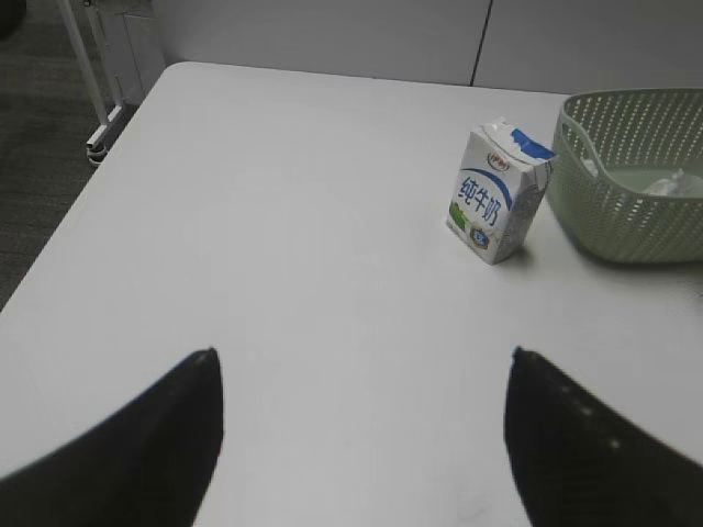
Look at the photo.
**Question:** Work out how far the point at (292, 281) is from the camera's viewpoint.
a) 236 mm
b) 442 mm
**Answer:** b

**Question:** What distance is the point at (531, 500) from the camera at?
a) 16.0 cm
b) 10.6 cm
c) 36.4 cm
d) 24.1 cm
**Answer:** b

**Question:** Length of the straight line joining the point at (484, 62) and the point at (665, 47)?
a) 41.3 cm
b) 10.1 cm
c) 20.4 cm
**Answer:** c

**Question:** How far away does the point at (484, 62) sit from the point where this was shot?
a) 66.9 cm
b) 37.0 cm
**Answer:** a

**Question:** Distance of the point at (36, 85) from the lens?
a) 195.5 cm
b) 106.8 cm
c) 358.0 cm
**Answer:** a

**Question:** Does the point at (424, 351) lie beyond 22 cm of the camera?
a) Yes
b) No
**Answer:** a

